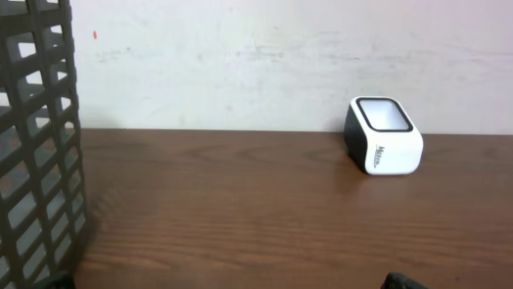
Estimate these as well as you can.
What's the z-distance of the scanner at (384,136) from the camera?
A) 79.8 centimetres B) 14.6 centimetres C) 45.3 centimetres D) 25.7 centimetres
C
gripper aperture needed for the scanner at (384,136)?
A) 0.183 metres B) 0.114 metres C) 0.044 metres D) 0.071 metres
B
